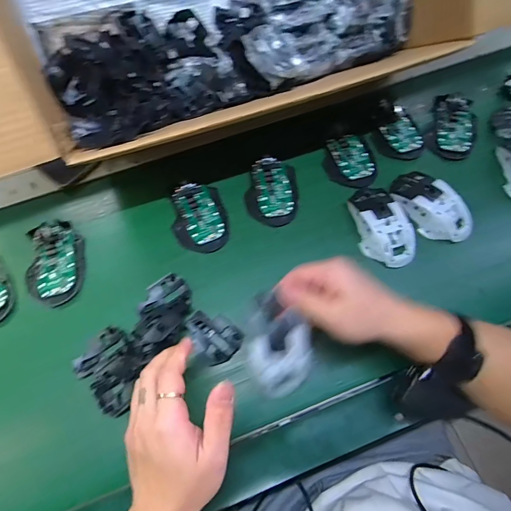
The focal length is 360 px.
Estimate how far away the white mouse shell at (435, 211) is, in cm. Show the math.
Opposite edges: (409, 172), (460, 242)
Physical size ≈ 11.6 cm
Size in pixels = √((460 − 409)² + (242 − 172)²) = 87 px
Distance = focal length × physical size ÷ size in pixels = 360 × 11.6 ÷ 87 = 48.0 cm
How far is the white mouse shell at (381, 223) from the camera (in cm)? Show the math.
Opposite edges: (372, 188), (395, 268)
Physical size ≈ 11.0 cm
Size in pixels = √((395 − 372)² + (268 − 188)²) = 83 px
Distance = focal length × physical size ÷ size in pixels = 360 × 11.0 ÷ 83 = 47.7 cm
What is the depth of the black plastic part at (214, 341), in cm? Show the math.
Opposite edges: (188, 317), (234, 354)
Physical size ≈ 7.2 cm
Size in pixels = √((234 − 188)² + (354 − 317)²) = 59 px
Distance = focal length × physical size ÷ size in pixels = 360 × 7.2 ÷ 59 = 43.9 cm
